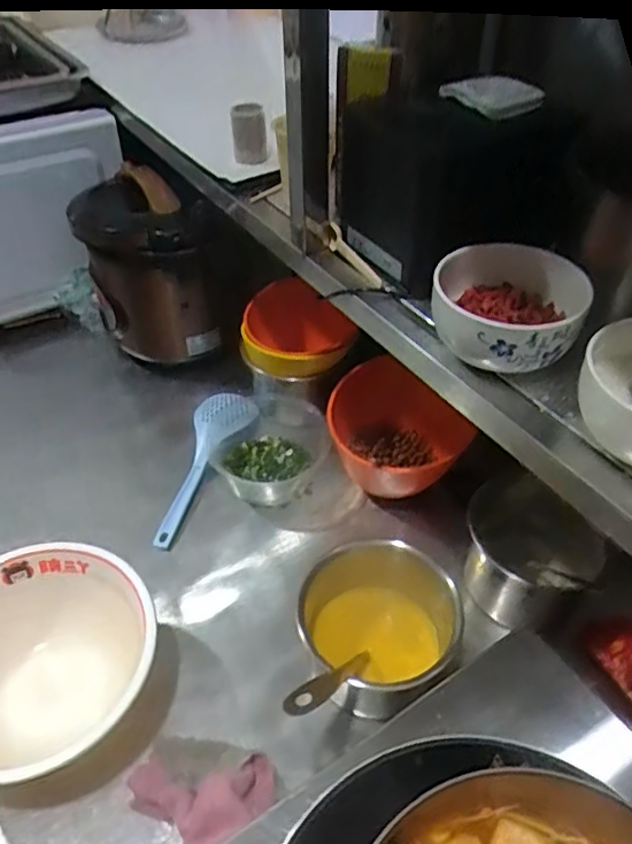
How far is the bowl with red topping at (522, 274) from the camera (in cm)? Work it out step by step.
Edges: (430, 303), (593, 303)
Actual size across the line of sight ≈ 12.0 cm
Size in pixels = 593 - 430 = 163 px
Focal length ≈ 650 px
Depth = focal length × actual size / size in pixels = 650 × 12.0 / 163 = 47.9 cm
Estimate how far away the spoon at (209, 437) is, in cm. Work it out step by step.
Edges: (251, 397), (153, 544)
Actual size across the line of sight ≈ 21.1 cm
Size in pixels = √((251 - 153)² + (544 - 397)²) = 177 px
Depth = focal length × actual size / size in pixels = 650 × 21.1 / 177 = 77.5 cm
